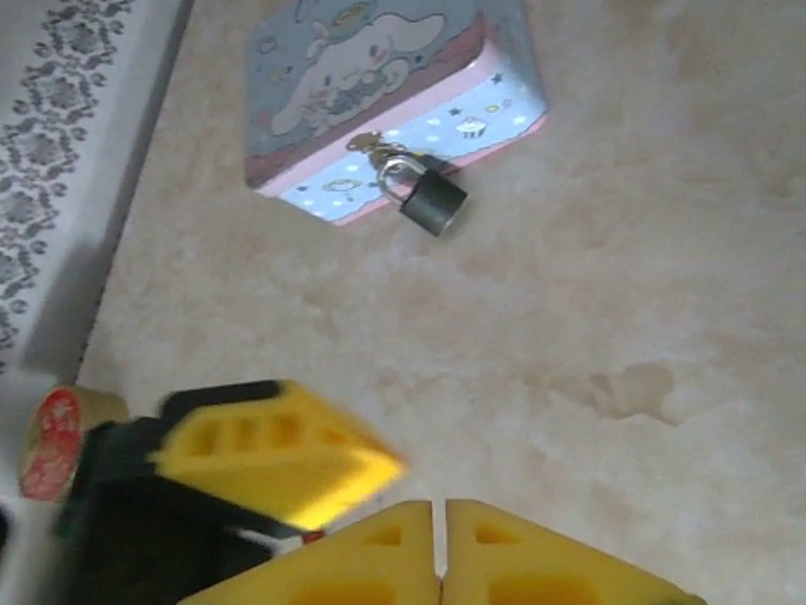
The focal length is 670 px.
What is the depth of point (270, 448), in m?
0.172
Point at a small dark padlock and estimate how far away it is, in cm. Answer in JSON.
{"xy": [432, 200], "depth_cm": 38.6}
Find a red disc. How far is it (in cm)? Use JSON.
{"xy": [46, 448], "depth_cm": 53.3}
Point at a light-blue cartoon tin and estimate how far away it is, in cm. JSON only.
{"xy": [385, 53], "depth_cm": 36.3}
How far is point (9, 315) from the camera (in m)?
0.634
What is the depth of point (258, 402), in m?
0.183
